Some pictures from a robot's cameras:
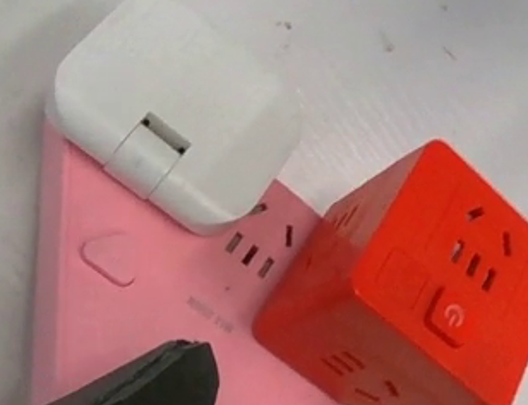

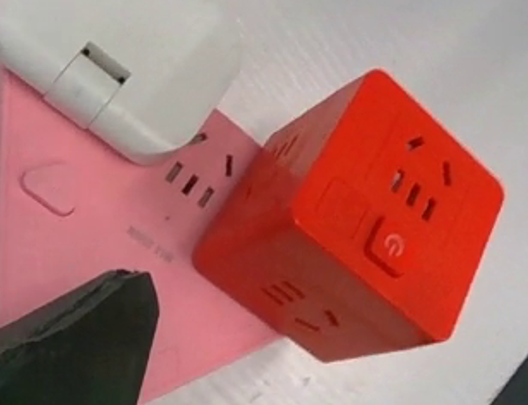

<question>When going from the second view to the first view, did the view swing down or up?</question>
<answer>up</answer>
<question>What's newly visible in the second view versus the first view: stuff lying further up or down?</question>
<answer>down</answer>
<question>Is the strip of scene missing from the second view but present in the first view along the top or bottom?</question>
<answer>top</answer>
